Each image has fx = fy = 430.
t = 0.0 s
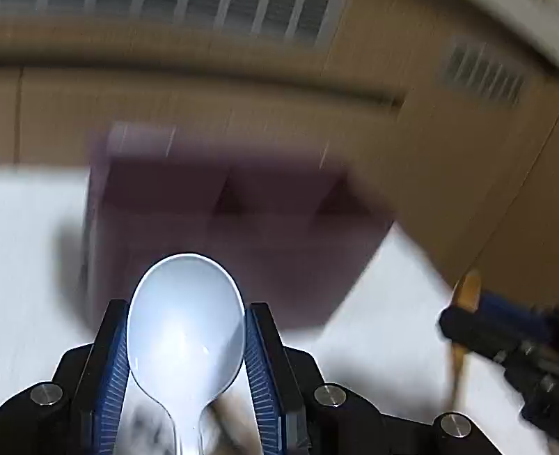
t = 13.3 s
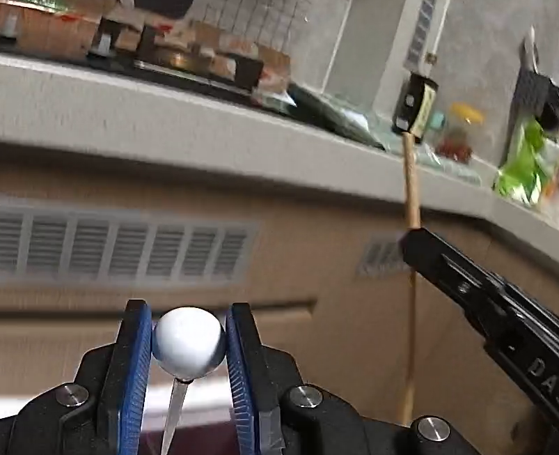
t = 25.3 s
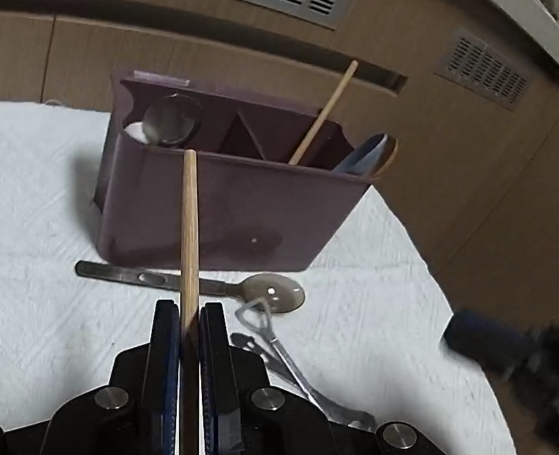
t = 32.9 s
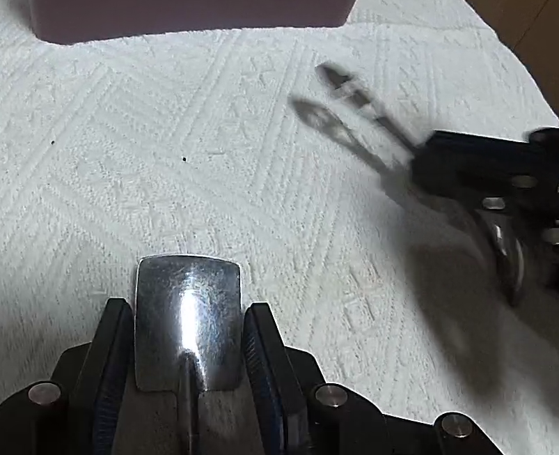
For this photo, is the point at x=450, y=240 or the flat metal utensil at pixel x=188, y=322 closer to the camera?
flat metal utensil at pixel x=188, y=322
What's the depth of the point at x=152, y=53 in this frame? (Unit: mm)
177
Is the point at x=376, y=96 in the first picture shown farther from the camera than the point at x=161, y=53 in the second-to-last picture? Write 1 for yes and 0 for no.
1
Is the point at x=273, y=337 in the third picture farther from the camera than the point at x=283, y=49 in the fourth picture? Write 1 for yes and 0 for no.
1
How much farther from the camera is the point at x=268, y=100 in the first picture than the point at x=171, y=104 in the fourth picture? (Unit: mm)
251
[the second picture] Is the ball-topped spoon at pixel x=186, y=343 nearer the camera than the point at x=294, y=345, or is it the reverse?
ball-topped spoon at pixel x=186, y=343
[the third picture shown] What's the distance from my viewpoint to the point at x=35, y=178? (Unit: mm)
291
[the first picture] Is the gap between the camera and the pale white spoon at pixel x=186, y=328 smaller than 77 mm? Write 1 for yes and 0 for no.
0
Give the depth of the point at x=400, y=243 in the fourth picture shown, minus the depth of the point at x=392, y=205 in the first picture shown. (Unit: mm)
-492
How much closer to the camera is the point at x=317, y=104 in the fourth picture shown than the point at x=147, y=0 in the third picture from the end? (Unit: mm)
571
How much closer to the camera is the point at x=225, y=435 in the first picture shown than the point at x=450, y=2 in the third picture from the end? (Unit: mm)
822
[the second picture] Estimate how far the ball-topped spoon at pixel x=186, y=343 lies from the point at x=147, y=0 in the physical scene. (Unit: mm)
844
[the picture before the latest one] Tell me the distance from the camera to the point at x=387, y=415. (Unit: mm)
292
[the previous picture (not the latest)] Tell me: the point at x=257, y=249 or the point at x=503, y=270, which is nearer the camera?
point at x=257, y=249
